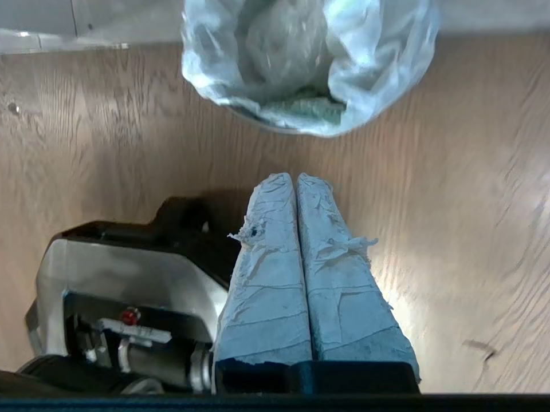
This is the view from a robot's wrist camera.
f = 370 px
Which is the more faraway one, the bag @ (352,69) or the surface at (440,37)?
the surface at (440,37)
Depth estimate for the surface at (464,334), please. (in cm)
66.6 cm
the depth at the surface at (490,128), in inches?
21.5 in
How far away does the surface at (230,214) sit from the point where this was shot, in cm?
72.9 cm
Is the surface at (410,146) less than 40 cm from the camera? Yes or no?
no
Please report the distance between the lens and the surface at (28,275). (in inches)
39.8 in
